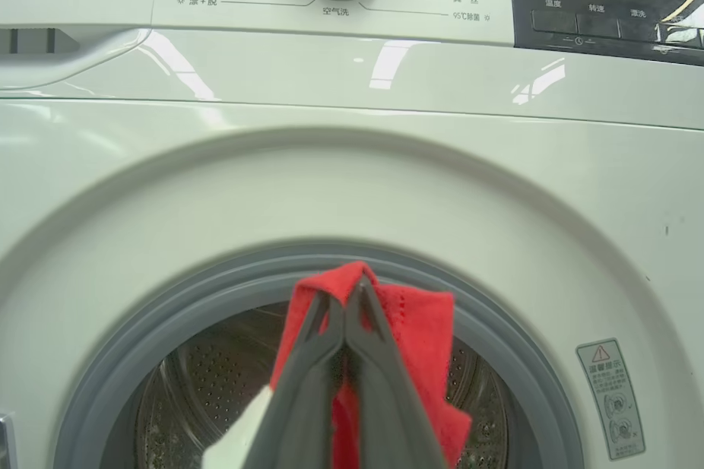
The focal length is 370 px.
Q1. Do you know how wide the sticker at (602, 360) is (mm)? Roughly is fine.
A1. 23 mm

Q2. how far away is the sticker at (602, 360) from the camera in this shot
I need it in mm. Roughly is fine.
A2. 217 mm

